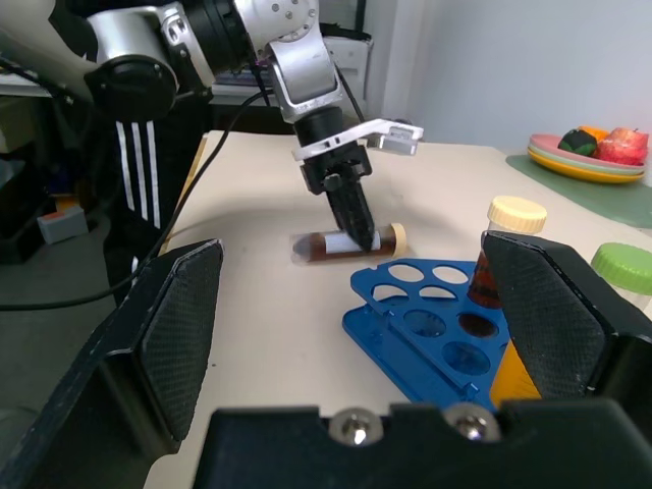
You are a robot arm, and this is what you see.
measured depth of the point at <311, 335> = 0.305 m
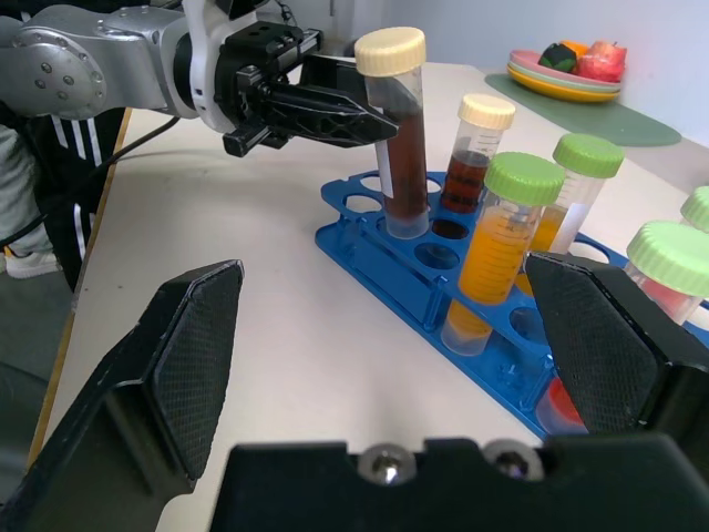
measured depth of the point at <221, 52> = 0.239 m
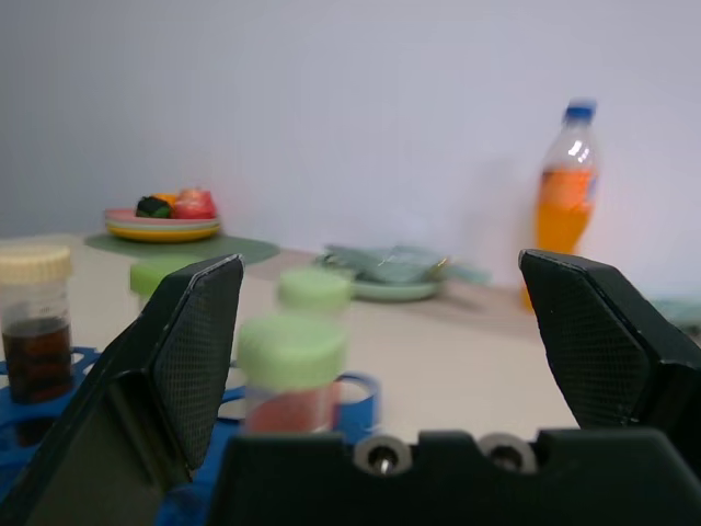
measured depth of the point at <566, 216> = 0.525 m
